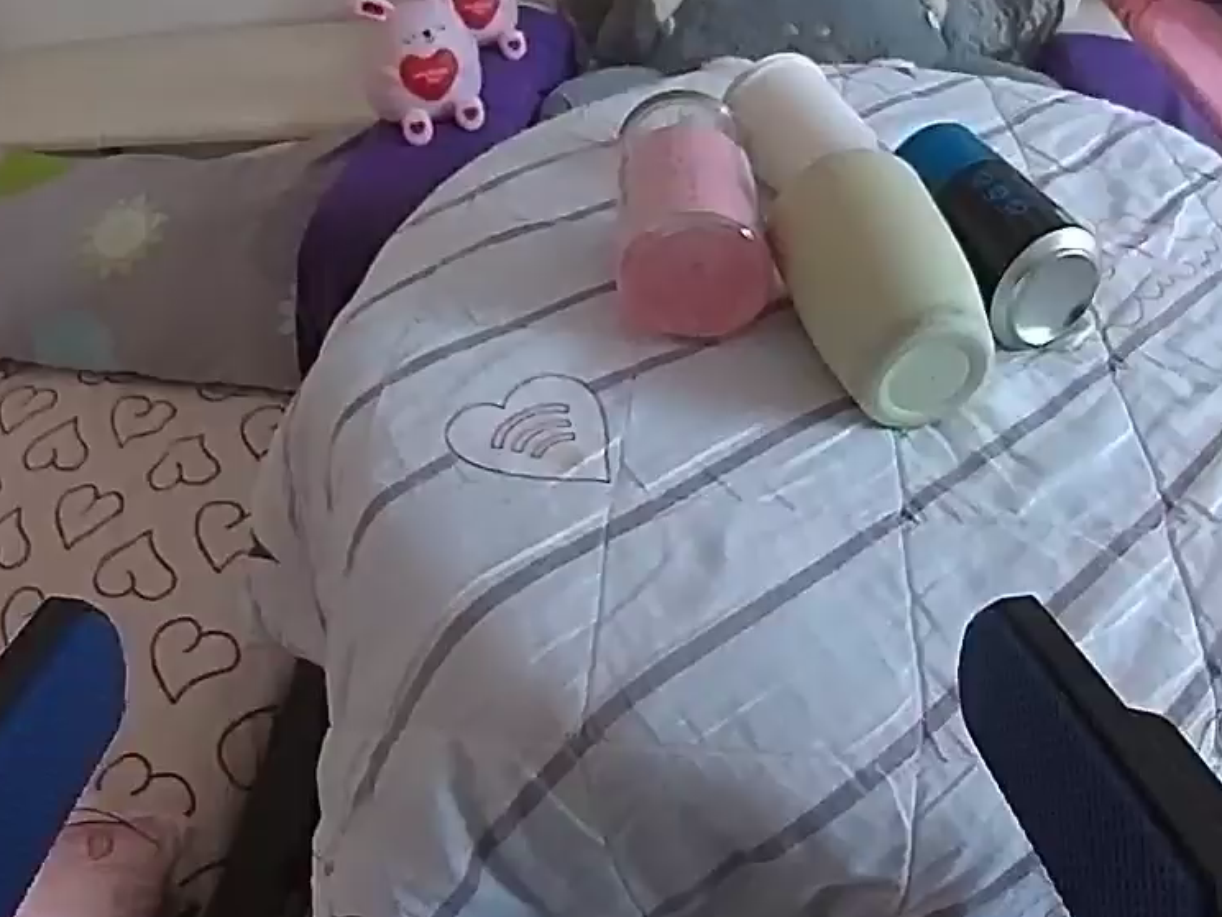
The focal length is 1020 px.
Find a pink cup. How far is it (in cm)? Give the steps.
Pixel: (690, 237)
Edges: (616, 236), (757, 200)
Size in the image = √((757 − 616)² + (236 − 200)²) = 146 px
Real size ≈ 6.4 cm
Depth = focal length × real size / size in the image = 1020 × 6.4 / 146 = 44.7 cm
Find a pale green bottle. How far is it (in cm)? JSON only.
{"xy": [863, 253], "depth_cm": 38.7}
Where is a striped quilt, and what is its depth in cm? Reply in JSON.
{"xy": [723, 549], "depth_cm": 34.3}
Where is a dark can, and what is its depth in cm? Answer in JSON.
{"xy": [1002, 253], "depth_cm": 40.0}
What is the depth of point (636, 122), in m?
0.50
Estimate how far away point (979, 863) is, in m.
0.25
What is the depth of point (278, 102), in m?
1.38
